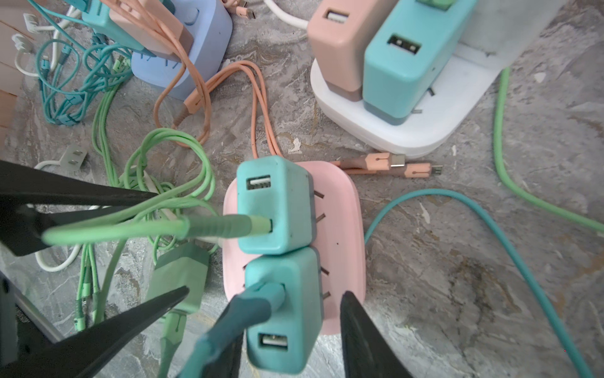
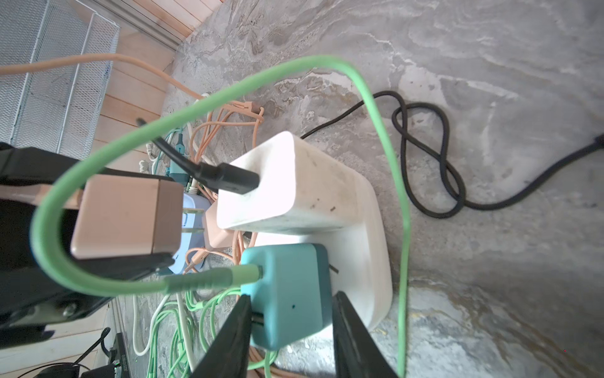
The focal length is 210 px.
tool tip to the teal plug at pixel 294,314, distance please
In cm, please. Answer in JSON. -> {"result_cm": 0.6}
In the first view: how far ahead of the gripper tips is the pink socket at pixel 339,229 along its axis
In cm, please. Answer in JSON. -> {"result_cm": 3.6}
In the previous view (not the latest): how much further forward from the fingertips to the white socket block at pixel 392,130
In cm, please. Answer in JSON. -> {"result_cm": 6.0}
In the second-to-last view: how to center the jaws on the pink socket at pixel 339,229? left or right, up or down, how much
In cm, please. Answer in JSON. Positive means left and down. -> {"left_cm": -3.2, "down_cm": -1.1}
